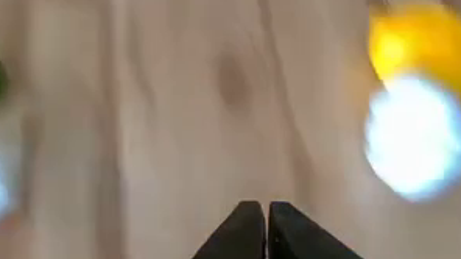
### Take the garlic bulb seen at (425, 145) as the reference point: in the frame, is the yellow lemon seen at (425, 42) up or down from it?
up

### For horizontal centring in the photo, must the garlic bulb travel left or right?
left

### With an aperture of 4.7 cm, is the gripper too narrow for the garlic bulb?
yes

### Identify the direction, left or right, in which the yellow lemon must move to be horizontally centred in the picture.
left

